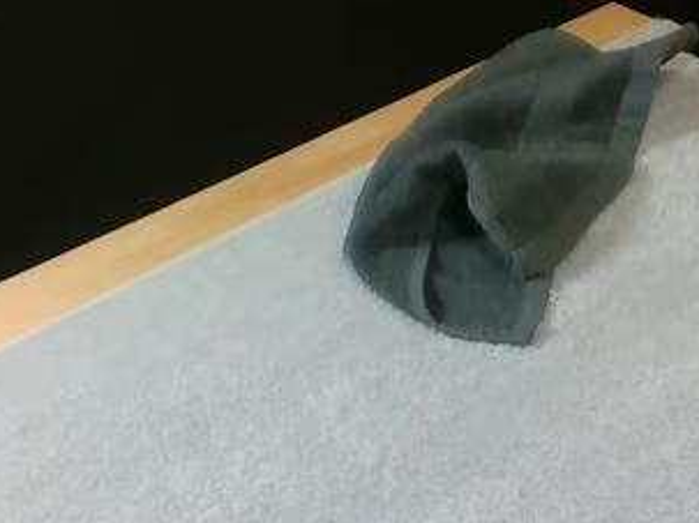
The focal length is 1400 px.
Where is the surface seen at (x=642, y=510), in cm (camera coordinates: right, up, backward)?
(12.1, -10.4, -57.9)

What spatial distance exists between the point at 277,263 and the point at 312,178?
83mm

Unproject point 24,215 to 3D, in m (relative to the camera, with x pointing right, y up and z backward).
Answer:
(-0.260, 0.038, -1.168)

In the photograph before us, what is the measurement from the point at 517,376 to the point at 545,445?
0.046 m

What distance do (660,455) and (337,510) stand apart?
0.141 meters

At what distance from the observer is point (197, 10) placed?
1190 mm

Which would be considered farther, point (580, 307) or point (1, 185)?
point (1, 185)

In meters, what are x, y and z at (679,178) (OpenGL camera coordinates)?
(0.182, 0.046, -0.764)

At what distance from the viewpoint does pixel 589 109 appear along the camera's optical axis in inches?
30.98

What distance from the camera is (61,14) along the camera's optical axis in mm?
1121

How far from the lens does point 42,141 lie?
1153mm

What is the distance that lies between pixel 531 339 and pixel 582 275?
0.186 ft

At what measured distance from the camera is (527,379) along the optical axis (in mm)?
649

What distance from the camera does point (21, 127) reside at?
3.735 feet

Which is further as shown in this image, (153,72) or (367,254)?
(153,72)

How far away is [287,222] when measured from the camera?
0.742 m

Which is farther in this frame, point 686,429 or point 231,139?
point 231,139

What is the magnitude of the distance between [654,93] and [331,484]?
31.7 centimetres

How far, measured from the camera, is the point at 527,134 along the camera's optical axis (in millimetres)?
773

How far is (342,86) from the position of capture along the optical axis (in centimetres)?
131.4

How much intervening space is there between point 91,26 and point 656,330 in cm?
62.9
